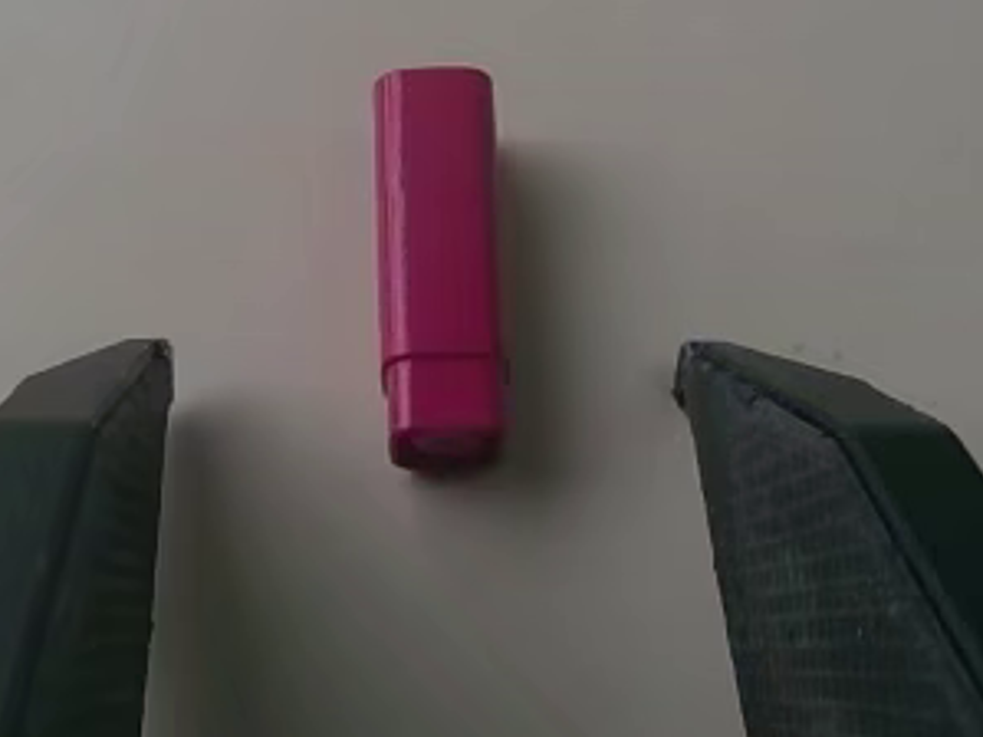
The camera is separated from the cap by 9.8 cm.
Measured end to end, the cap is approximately 3.2 cm.
